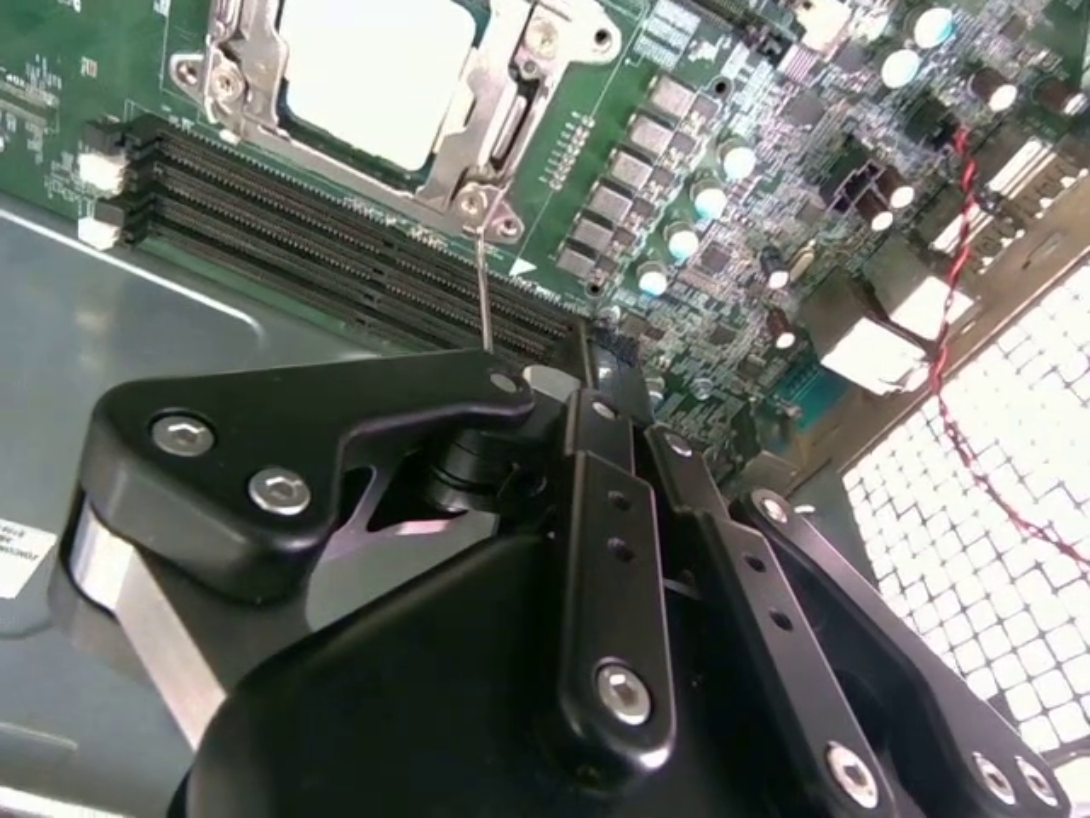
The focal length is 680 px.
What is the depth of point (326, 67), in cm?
16.6
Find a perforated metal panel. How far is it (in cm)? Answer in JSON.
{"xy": [1003, 460], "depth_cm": 15.1}
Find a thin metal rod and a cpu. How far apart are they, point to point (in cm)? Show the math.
Thin metal rod: at (484, 300), depth: about 21.0 cm
Cpu: at (377, 69), depth: about 16.5 cm
Difference in the image plane: about 5.5 cm
Depth difference = 21.0 - 16.5 = 4.5 cm
Distance = sqrt(difference in the image plane^2 + depth difference^2) = sqrt(5.5^2 + 4.5^2) = 7.1 cm
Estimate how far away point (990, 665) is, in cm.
13.5
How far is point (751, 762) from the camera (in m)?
0.071
